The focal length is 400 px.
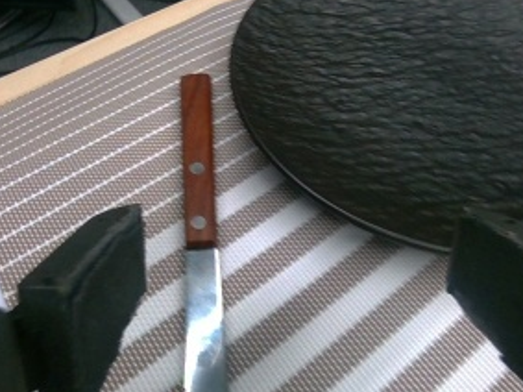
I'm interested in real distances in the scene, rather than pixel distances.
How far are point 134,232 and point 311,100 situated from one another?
0.128 metres

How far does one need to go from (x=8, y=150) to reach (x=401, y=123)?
0.196 m

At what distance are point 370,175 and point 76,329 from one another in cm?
13.4

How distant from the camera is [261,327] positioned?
0.152m

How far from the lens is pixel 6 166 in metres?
0.193

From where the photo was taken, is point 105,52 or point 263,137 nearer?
point 263,137

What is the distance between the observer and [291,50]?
209mm

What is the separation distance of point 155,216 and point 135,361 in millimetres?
60

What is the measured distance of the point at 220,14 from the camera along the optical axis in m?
0.267

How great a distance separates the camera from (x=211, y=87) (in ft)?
0.679

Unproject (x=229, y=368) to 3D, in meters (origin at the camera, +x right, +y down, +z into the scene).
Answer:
(-0.011, 0.063, 0.145)

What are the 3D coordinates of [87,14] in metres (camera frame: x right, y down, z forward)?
(-0.488, -0.511, 1.129)

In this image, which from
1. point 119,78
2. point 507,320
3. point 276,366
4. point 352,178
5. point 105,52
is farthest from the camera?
point 105,52

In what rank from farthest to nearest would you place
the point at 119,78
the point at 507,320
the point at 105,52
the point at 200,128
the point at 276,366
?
the point at 105,52, the point at 119,78, the point at 200,128, the point at 276,366, the point at 507,320

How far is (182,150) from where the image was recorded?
19.6cm

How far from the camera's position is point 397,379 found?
14.2 cm

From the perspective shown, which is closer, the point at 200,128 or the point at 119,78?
the point at 200,128

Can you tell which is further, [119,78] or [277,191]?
[119,78]

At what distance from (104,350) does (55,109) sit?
0.590ft

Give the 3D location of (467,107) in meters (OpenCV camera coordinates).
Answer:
(0.101, -0.043, 0.197)

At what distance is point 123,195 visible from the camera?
0.600 ft

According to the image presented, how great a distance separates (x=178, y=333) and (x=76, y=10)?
4.075 ft

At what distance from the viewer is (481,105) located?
19.7cm
